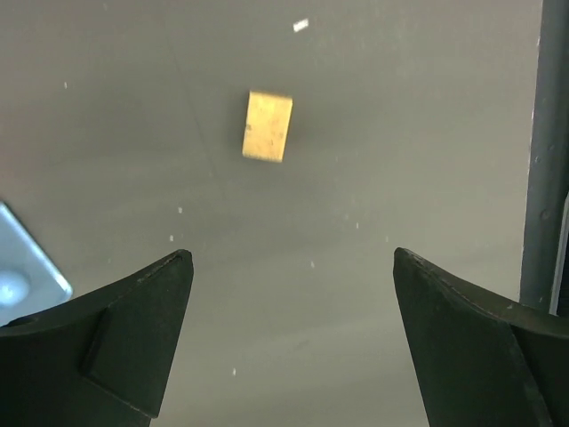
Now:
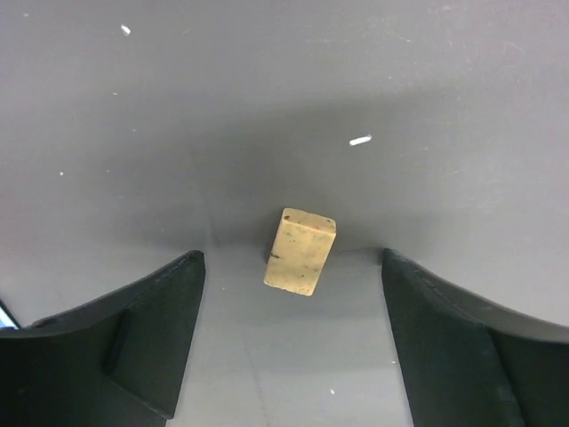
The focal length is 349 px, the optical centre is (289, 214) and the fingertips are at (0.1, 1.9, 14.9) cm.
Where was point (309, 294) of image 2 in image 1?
[280, 159]
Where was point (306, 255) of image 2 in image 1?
[272, 122]
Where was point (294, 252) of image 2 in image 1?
[262, 121]
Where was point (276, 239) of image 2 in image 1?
[248, 114]
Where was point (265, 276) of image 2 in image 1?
[242, 147]
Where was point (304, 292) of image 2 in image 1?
[275, 157]
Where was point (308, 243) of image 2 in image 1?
[272, 111]
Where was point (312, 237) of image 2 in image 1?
[274, 106]
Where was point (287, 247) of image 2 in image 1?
[256, 117]
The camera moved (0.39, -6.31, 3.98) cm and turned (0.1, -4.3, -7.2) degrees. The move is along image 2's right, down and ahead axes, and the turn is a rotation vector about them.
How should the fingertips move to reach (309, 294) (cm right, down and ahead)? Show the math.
In image 1: (280, 159)
Lens distortion: small
Without the rotation = (280, 159) rotated by (-0.1, 4.3, 7.2) degrees = (313, 160)
Shift in y = 160 - 294 = -134 px
Pixels from centre = 160 - 214 = -54 px
Depth = (focal length * move down - pixels from centre * move ahead) / shift = (349 * (-6.31) - (-54) * 3.98) / (-134) = (-2202.19 - (-214.92)) / (-134) = -1987.27 / (-134) = 14.8 cm
Right of the camera = (x - centre x) * depth / focal length = (309 - 289) * 14.8 / 349 = 0.8 cm
Down from the camera = (y - centre y) * depth / focal length = (294 - 214) * 14.8 / 349 = 3.4 cm
Offset = (right, down, depth) - fingertips = (0.8, 3.4, 14.8) - (0.1, 1.9, 14.9) = (0.7, 1.5, -0.1) cm
Between the fingers? yes
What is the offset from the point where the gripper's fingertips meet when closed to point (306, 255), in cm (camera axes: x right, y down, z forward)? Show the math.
In image 1: (272, 122)
Lens distortion: small
Without the rotation = (272, 122) rotated by (-0.1, 4.3, 7.2) degrees = (310, 123)
Shift in y = 123 - 255 = -132 px
Pixels from centre = 123 - 214 = -91 px
Depth = (focal length * move down - pixels from centre * move ahead) / shift = (349 * (-6.31) - (-91) * 3.98) / (-132) = (-2202.19 - (-362.18)) / (-132) = -1840.01 / (-132) = 13.9 cm
Right of the camera = (x - centre x) * depth / focal length = (306 - 289) * 13.9 / 349 = 0.7 cm
Down from the camera = (y - centre y) * depth / focal length = (255 - 214) * 13.9 / 349 = 1.6 cm
Offset = (right, down, depth) - fingertips = (0.7, 1.6, 13.9) - (0.1, 1.9, 14.9) = (0.6, -0.3, -1.0) cm
Between the fingers? yes
